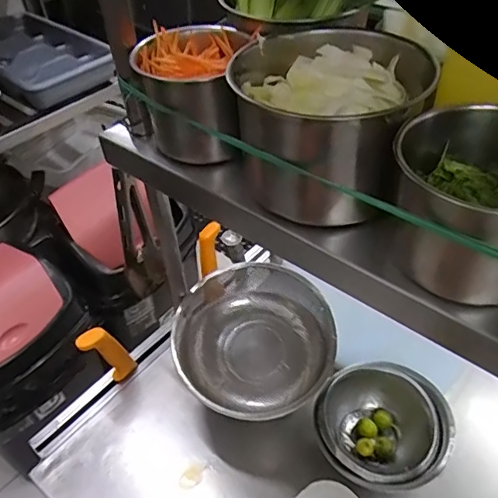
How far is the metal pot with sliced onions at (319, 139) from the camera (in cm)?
41.6
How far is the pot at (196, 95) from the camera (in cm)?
46.6
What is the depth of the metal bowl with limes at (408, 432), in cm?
63.9
